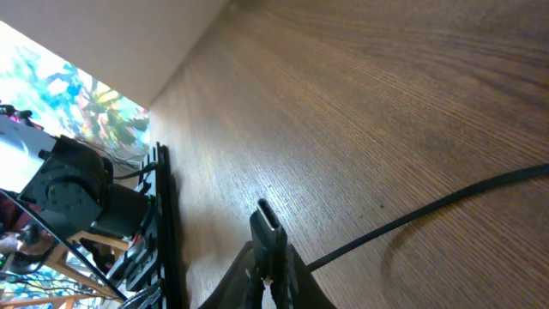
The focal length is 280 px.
the spot at pixel (477, 33) depth (from camera) = 8 inches.
the spot at pixel (101, 150) z distance from camera = 96 inches.
the spot at pixel (99, 188) depth estimate = 13 inches.
Distance (the spot at pixel (74, 121), the spot at pixel (210, 262)) = 99 inches.
camera depth of the spot at pixel (468, 94) = 7 inches.
